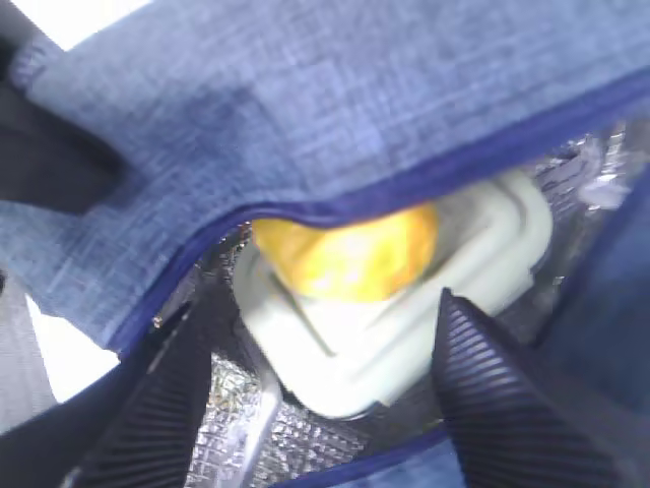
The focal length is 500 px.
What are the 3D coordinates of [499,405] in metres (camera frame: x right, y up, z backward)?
(0.029, -0.030, -0.085)

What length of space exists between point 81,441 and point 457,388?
7.1cm

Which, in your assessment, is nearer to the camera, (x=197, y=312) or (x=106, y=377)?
(x=106, y=377)

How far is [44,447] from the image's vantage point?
62 mm

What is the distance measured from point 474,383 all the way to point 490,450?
1.2 centimetres

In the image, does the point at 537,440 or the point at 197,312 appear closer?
the point at 537,440

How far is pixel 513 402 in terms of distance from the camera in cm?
8.0

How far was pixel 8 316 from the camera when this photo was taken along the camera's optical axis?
0.393m

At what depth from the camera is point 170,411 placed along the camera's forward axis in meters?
0.091

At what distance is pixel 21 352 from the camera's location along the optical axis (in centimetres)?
37.9

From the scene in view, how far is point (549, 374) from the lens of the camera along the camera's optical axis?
85 mm

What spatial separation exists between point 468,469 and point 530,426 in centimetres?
3.3

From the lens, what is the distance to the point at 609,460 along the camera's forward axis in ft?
0.197

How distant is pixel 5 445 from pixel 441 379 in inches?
3.31

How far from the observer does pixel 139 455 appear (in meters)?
0.076

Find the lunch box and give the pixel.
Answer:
(406, 325)

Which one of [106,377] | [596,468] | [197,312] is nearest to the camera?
[596,468]

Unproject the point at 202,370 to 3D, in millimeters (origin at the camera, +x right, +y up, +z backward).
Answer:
(-28, -32, -111)
